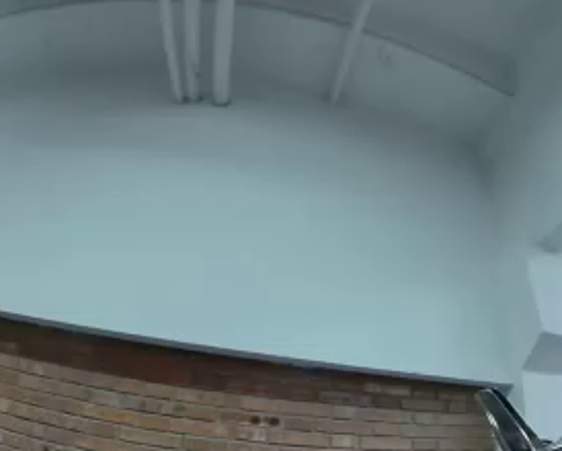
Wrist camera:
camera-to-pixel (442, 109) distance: 1.91m
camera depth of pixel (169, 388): 1.01m
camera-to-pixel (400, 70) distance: 1.79m
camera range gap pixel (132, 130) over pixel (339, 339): 0.56m
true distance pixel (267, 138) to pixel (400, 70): 0.89m
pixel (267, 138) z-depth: 1.68m
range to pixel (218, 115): 1.75m
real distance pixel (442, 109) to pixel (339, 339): 1.67m
